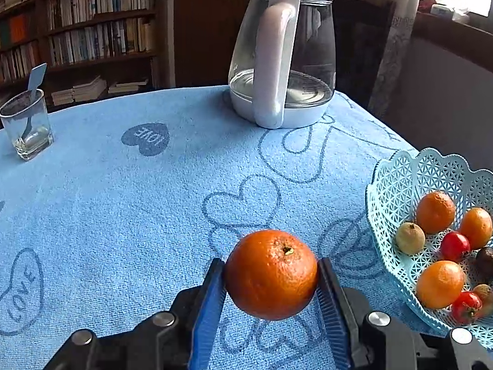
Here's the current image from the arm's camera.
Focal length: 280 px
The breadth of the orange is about 38 millimetres.
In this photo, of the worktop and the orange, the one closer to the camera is the orange.
